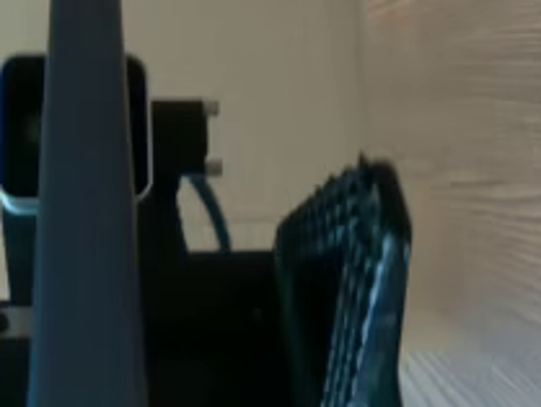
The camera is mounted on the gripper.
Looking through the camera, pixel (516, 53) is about 525 mm away.
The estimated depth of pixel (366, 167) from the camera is 152 mm.
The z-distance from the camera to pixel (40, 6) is 797 mm.
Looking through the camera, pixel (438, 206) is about 688 mm away.
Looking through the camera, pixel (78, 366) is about 71 mm away.
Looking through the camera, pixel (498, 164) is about 570 mm away.
